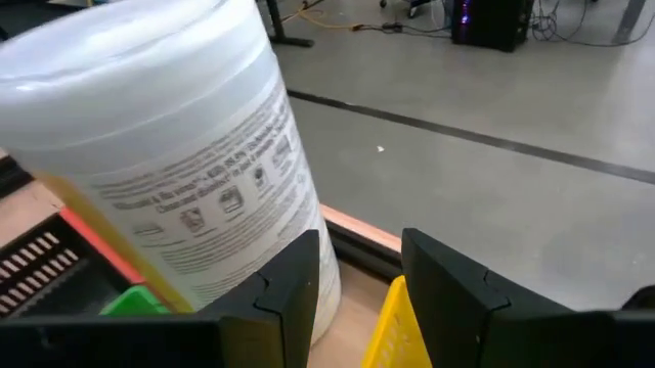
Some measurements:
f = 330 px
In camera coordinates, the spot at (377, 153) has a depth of 1.72 m.
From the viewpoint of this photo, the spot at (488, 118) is 1.78 m away.
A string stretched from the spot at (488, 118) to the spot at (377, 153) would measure 0.65 m.
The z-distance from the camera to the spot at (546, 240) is 1.21 m.
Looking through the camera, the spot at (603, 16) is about 2.38 m away.
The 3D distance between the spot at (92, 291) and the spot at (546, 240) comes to 1.36 m.
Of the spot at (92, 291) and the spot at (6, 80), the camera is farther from the spot at (92, 291).
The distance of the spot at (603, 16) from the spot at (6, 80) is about 3.28 m.
